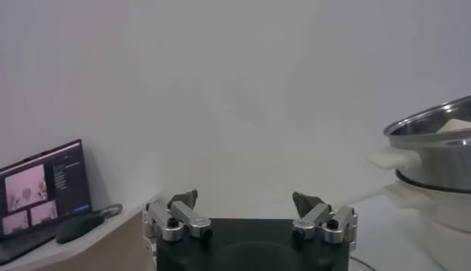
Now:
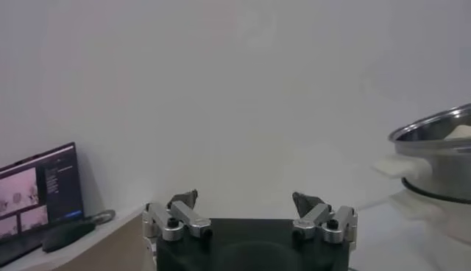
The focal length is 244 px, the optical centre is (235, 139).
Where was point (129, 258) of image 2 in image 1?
[135, 250]
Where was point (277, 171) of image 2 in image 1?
[278, 165]
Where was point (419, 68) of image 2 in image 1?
[416, 63]
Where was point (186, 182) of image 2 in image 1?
[189, 180]
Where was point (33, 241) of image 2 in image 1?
[44, 235]
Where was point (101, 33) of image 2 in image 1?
[105, 32]
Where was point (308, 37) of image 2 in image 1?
[307, 34]
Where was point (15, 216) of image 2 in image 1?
[25, 211]
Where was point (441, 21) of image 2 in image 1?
[437, 17]
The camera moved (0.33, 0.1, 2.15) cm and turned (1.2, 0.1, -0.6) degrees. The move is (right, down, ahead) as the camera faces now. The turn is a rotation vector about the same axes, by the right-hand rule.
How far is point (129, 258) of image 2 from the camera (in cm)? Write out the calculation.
In image 1: (135, 250)
Lens distortion: small
Corrected for the turn = (135, 250) rotated by (-1.2, -0.1, 0.6) degrees = (132, 255)
Disparity in x = 132 − 129 = 3 px, too small to triangulate
Depth by eye ≈ 77.2 cm
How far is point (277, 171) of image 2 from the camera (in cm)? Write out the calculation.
In image 1: (278, 165)
Lens distortion: small
Corrected for the turn = (278, 165) rotated by (-1.2, -0.1, 0.6) degrees = (277, 171)
Disparity in x = 277 − 277 = 0 px, too small to triangulate
Depth by eye ≈ 68.5 cm
